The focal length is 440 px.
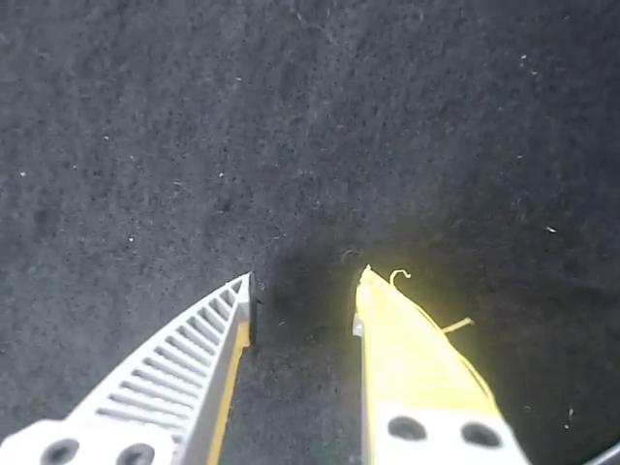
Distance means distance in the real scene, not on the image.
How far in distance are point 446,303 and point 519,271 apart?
22 millimetres

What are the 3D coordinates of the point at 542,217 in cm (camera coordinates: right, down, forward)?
(6.7, -0.2, 12.1)

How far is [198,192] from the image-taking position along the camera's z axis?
0.428 ft

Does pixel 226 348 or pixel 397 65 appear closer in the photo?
pixel 226 348

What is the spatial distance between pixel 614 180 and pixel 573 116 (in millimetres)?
21

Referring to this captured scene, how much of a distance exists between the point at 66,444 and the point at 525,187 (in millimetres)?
120

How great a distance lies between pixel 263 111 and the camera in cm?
12.6

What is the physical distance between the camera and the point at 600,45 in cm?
11.5

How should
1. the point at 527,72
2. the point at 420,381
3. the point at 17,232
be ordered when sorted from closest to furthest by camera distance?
the point at 420,381, the point at 527,72, the point at 17,232

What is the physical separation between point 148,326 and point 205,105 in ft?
0.23

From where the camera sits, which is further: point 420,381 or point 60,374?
point 60,374

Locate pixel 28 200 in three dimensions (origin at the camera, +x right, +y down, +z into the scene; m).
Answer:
(-0.083, -0.008, 0.136)

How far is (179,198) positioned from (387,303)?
68mm

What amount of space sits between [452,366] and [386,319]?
0.02m

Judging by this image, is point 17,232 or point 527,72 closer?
point 527,72

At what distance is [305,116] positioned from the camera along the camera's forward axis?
0.409 ft

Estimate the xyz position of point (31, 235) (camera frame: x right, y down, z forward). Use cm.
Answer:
(-8.3, 0.3, 13.8)

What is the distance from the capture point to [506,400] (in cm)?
12.7

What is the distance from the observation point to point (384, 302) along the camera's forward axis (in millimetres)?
107

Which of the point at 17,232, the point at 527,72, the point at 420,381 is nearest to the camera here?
the point at 420,381

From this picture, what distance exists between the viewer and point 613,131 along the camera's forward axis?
117mm

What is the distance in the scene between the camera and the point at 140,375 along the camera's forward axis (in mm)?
88

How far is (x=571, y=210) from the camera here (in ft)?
0.40
